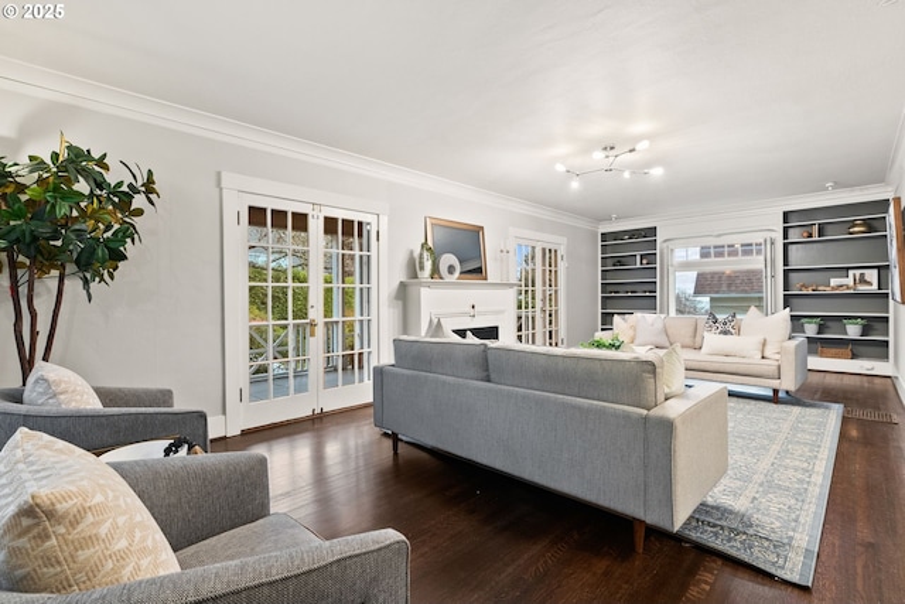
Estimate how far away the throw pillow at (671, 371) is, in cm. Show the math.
Endpoints: (672, 345), (675, 396)
Physical size: about 24.9 cm
Size in the image = sqrt((675 - 672)^2 + (396 - 345)^2) = 51 px
Focal length: about 450 px
Distance from the camera = focal length * physical size / size in the image = 450 * 24.9 / 51 = 219.7 cm
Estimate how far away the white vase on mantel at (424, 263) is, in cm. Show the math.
Endpoints: (426, 242), (424, 279)
Physical size: about 41.0 cm
Size in the image = sqrt((426 - 424)^2 + (279 - 242)^2) = 37 px
Distance from the camera = focal length * physical size / size in the image = 450 * 41.0 / 37 = 498.6 cm
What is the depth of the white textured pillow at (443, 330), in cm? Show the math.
Endpoints: (425, 334), (462, 336)
Physical size: about 29.2 cm
Size in the image = sqrt((462 - 425)^2 + (336 - 334)^2) = 37 px
Distance from the camera = focal length * physical size / size in the image = 450 * 29.2 / 37 = 355.1 cm
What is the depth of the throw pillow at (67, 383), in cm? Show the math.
Endpoints: (22, 396), (102, 404)
Physical size: about 33.7 cm
Size in the image = sqrt((102 - 22)^2 + (404 - 396)^2) = 80 px
Distance from the camera = focal length * physical size / size in the image = 450 * 33.7 / 80 = 189.6 cm
